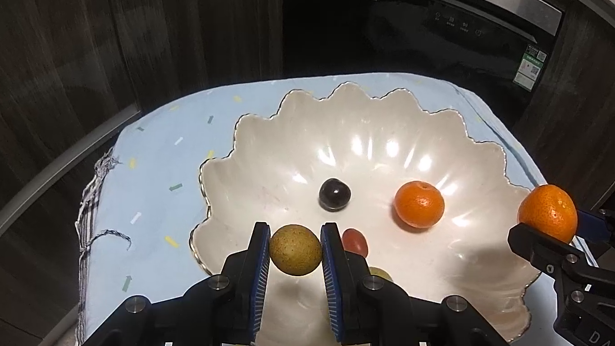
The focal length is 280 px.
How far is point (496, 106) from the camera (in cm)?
43.2
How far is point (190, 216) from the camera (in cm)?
24.3
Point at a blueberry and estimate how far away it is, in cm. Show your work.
Position in the image: (334, 194)
Edges: (327, 210), (341, 181)
Size in the image = √((341 - 327)² + (210 - 181)²) = 32 px
True size ≈ 2.8 cm
Distance from the camera = focal length × true size / size in the image = 280 × 2.8 / 32 = 24.5 cm
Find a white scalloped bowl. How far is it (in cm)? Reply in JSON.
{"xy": [371, 143], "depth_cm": 28.6}
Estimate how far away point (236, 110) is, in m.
0.36
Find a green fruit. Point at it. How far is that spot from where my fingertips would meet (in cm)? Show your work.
Where the fingertips would meet: at (292, 233), depth ≈ 13.1 cm
Green fruit: at (294, 247), depth ≈ 10.5 cm
Ahead = object depth - fingertip depth = 10.5 - 13.1 = -2.6 cm
Right of the fingertips ≈ 0.1 cm
Down from the fingertips ≈ -0.1 cm
Straight-line distance = √(ahead² + right² + down²) = √((-2.6)² + 0.1² + (-0.1)²) = 2.6 cm
